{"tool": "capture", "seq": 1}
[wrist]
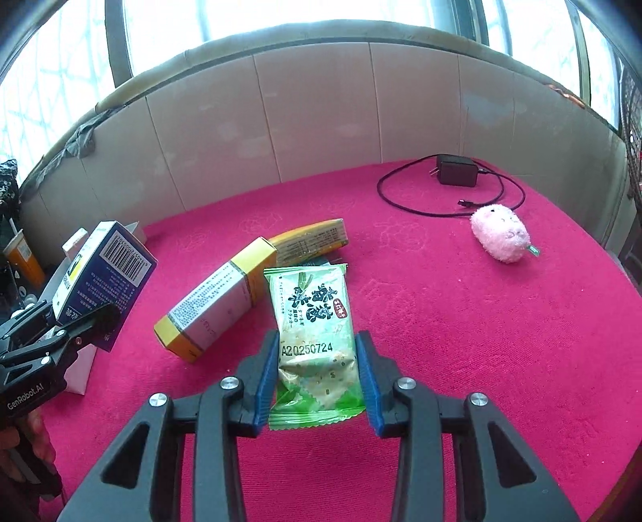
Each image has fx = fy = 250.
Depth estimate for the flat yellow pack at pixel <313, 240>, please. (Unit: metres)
0.227
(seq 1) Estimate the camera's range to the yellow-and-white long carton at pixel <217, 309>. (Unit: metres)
0.174
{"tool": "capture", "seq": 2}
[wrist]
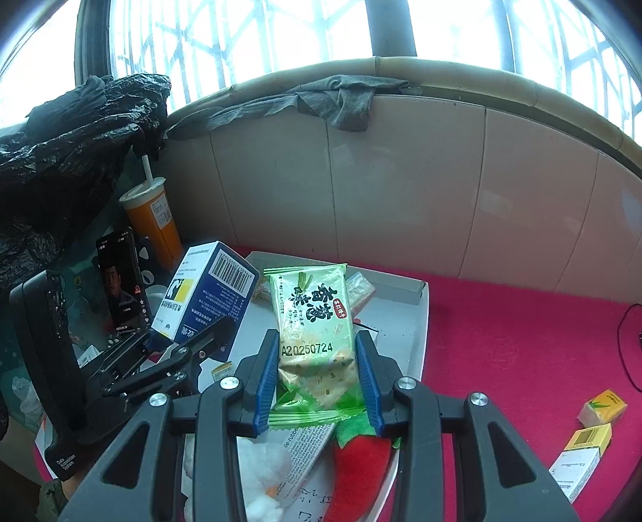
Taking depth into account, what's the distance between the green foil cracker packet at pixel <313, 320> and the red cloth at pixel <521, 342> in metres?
0.296
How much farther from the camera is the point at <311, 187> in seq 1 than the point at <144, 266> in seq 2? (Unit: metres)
0.107
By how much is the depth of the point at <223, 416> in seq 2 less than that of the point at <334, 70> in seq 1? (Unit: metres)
0.251
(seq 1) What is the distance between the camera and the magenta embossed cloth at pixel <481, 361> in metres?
0.150
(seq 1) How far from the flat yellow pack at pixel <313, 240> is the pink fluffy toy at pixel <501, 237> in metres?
0.189
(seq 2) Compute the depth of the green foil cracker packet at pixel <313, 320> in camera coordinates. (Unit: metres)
0.123
